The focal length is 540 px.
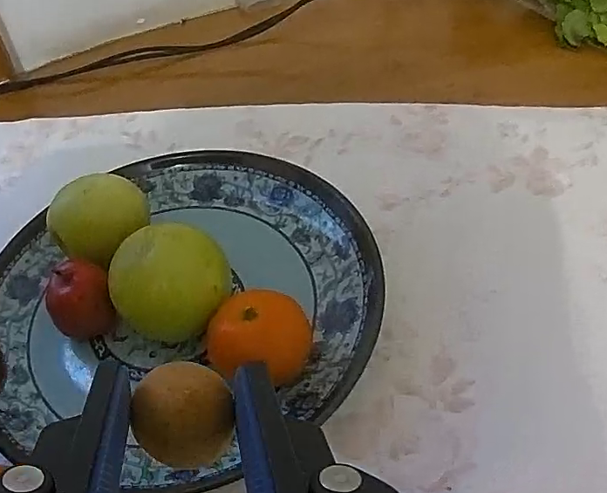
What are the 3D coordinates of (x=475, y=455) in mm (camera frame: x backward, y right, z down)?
(-169, 62, 70)

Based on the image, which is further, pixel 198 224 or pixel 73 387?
pixel 198 224

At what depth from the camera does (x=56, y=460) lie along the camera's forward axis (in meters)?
0.079

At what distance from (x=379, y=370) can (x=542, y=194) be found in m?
0.128

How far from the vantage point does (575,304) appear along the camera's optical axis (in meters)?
0.206

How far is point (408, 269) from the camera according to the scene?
22.9cm

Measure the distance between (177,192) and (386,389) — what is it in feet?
0.463

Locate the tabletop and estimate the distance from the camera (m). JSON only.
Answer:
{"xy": [576, 352], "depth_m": 0.190}

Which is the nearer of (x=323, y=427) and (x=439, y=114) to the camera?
(x=323, y=427)

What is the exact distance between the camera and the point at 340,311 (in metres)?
0.204

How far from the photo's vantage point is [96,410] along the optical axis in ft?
0.312

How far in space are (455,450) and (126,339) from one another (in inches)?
5.30

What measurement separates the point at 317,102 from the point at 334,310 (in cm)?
17.8

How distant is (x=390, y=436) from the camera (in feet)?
0.583

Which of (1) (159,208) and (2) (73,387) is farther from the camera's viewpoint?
(1) (159,208)

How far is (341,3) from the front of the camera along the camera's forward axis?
0.448 m

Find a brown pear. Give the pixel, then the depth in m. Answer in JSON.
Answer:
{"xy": [180, 412], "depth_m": 0.115}

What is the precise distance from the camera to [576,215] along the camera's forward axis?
23.9 cm

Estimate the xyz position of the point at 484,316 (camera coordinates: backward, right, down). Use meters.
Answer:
(-0.208, 0.074, 0.027)
